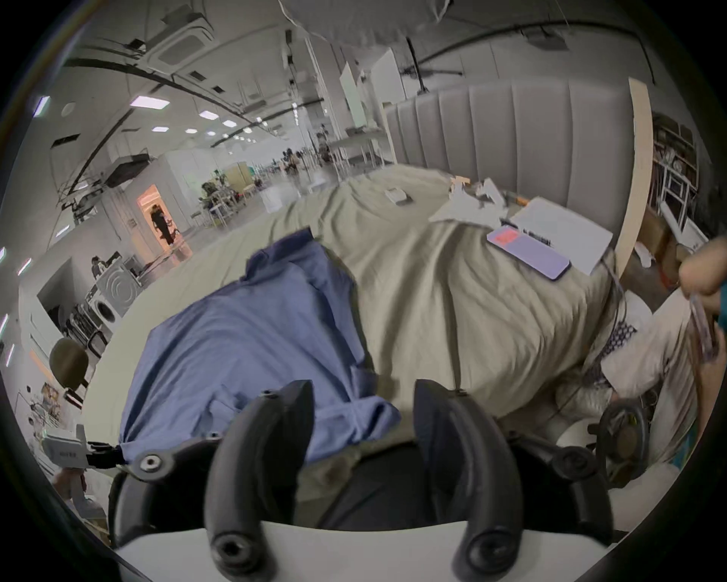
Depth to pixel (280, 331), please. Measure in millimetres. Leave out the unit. 322
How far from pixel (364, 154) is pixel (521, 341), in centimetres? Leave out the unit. 510.9
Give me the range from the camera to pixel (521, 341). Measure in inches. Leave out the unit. 8.1
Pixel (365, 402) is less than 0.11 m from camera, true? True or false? False.
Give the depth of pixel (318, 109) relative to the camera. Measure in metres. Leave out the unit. 5.359
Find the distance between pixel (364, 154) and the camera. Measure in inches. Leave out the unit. 166.5
